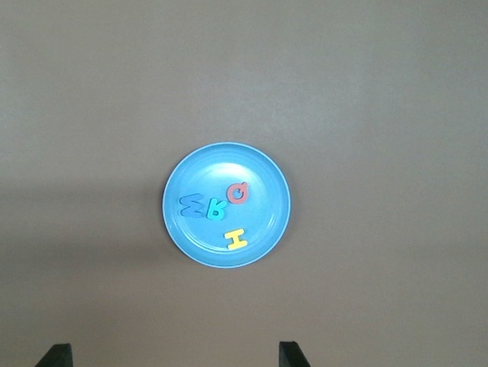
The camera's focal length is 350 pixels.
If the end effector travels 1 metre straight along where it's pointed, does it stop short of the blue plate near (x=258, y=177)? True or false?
False.
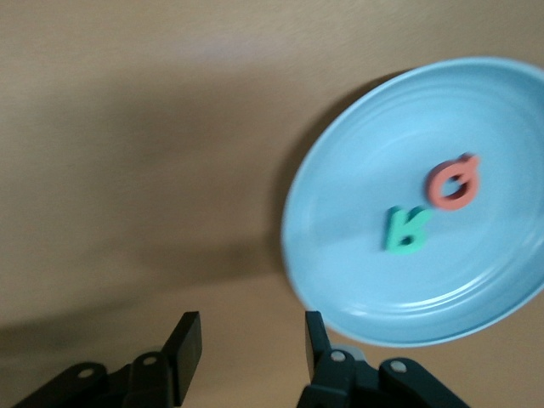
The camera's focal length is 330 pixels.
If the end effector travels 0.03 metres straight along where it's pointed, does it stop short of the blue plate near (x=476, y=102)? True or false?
True.
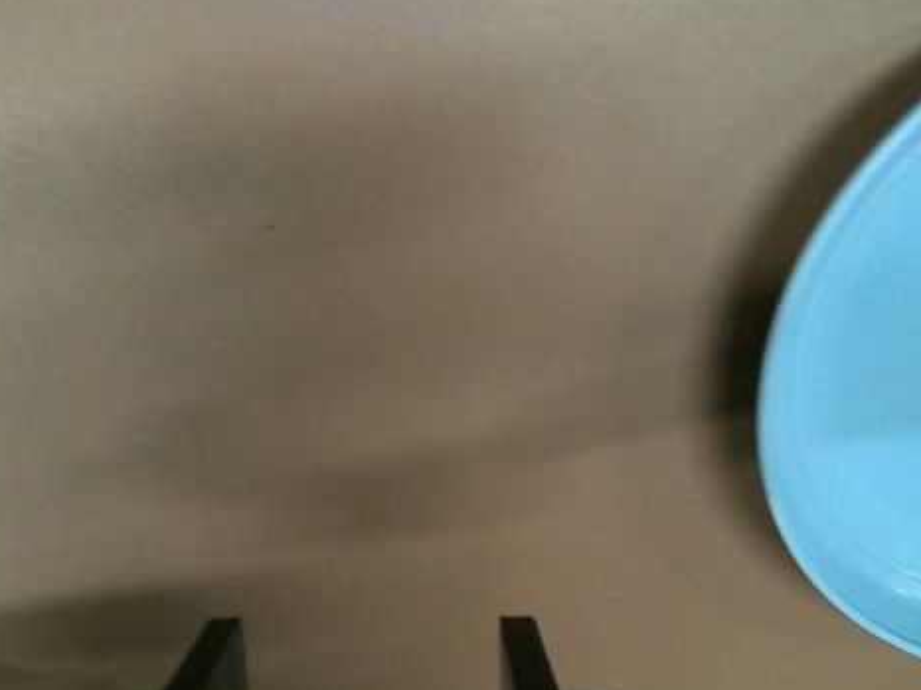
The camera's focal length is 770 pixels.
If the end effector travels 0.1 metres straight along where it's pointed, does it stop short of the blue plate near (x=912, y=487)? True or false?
False.
